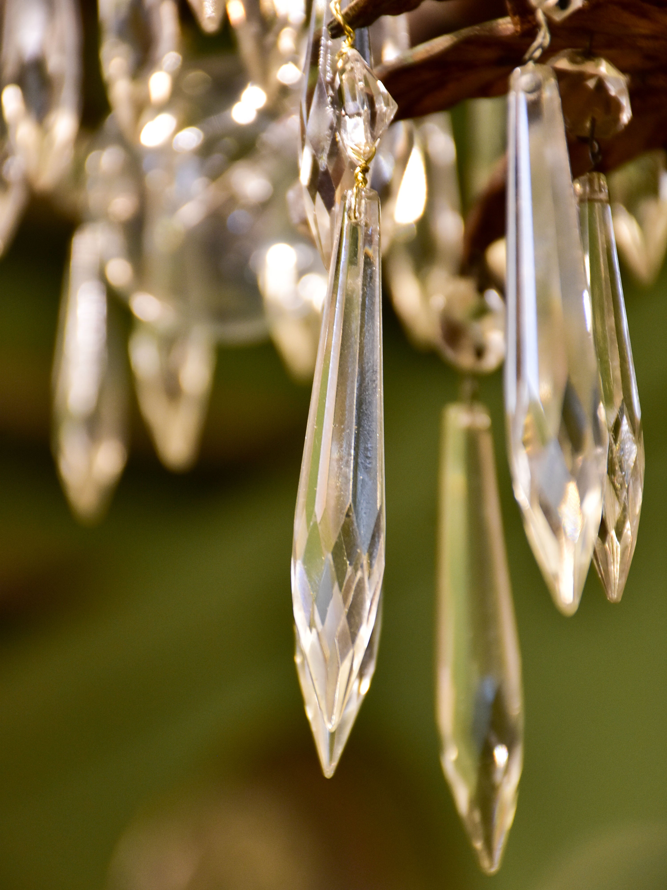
the gold wire loop @ 360,186 range from camera: 7.2 inches
distance between the gold wire hook @ 539,39 and the blurred crystal pendant @ 341,478: 2.7 inches
the gold wire hook @ 539,39 distance to camera: 7.5 inches
Euclidean the surface at 326,192–the gold wire loop @ 360,186: 0.4 inches
the surface at 312,501 camera depth: 6.8 inches
